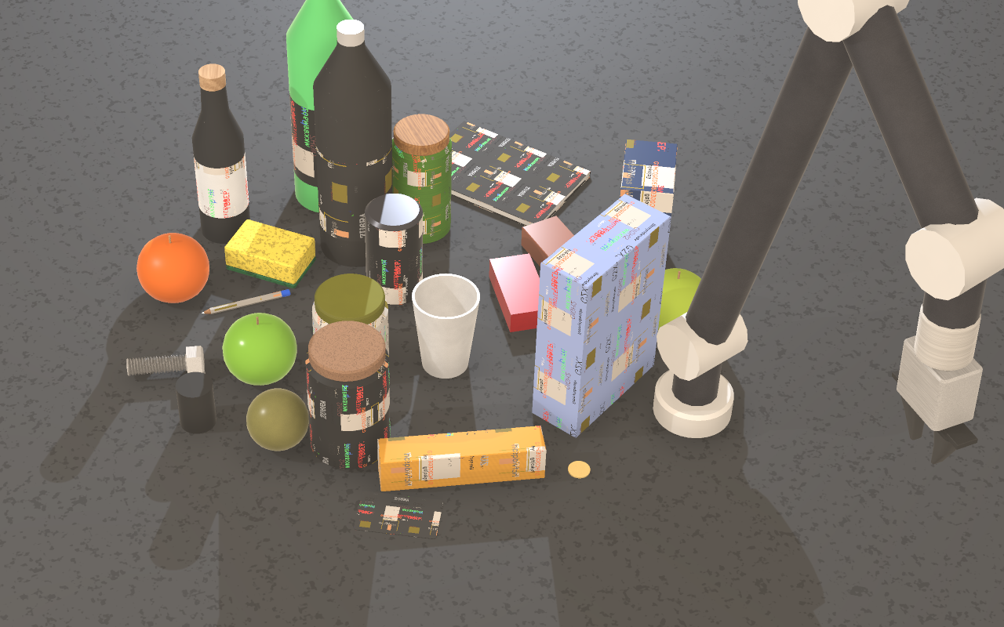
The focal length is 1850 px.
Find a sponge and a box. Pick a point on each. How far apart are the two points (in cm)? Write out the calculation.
Sponge: at (270, 253), depth ≈ 217.4 cm
Box: at (599, 313), depth ≈ 191.9 cm
Gap in the image plane ≈ 37.9 cm
Depth gap = 217.4 - 191.9 = 25.5 cm
Total distance = sqrt(gap in the image plane^2 + depth gap^2) = sqrt(37.9^2 + 25.5^2) = 45.7 cm
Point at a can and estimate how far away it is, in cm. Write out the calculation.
Pixel: (394, 245)
Edge pixels: (393, 193), (393, 306)
Span in pixels = 306 - 193 = 113 px
Actual span ≈ 13.3 cm
Distance = focal length * actual span / span in pixels = 1850 * 13.3 / 113 = 217.7 cm
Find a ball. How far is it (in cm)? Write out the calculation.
Pixel: (278, 419)
Edge pixels: (263, 391), (291, 447)
Span in pixels = sqrt((291 - 263)^2 + (447 - 391)^2) = 63 px
Actual span ≈ 6.5 cm
Distance = focal length * actual span / span in pixels = 1850 * 6.5 / 63 = 190.9 cm
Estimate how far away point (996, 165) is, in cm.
239.9
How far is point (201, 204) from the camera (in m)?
2.213
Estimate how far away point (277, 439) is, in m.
1.949
